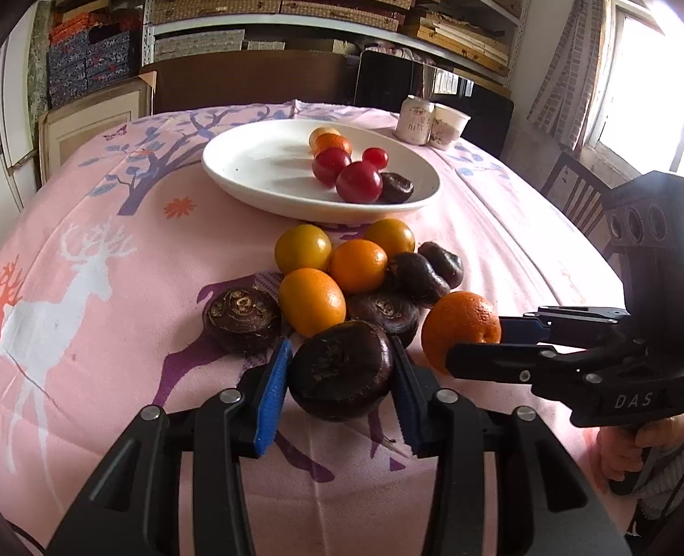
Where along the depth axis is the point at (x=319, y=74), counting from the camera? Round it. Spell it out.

thirty-six inches

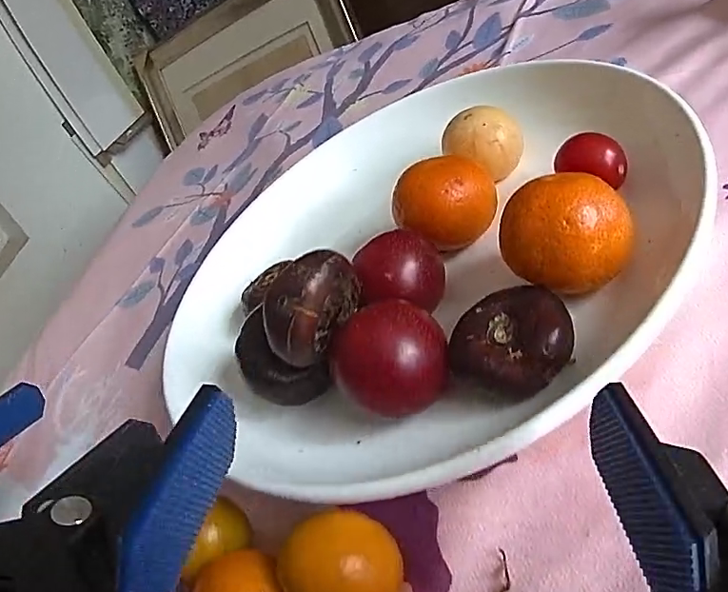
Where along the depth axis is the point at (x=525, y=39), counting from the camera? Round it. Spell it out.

fifteen inches

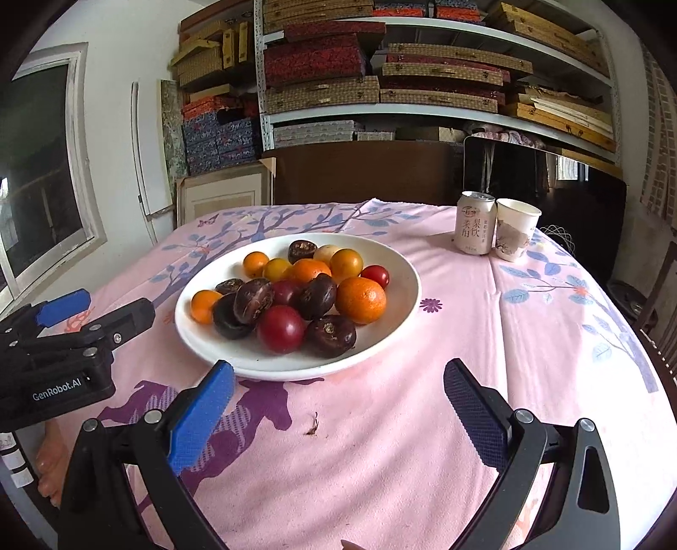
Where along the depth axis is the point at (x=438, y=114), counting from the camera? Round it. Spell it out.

thirty-five inches

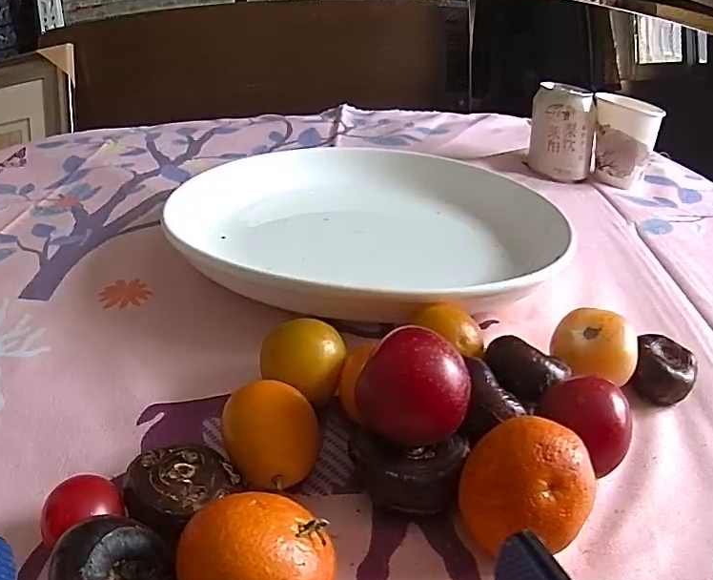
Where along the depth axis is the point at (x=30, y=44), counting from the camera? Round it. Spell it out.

forty-five inches

